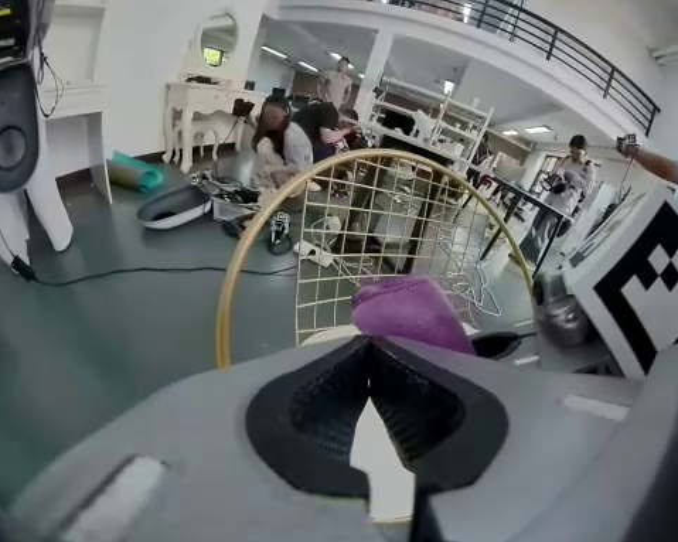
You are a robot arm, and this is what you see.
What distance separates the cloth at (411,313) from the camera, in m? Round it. 0.15 meters
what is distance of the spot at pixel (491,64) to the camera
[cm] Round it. 177 centimeters
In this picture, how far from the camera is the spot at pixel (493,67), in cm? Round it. 185 centimeters
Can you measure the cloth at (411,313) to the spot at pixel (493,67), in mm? 4213 millimeters
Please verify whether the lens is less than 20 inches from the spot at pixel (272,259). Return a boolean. false
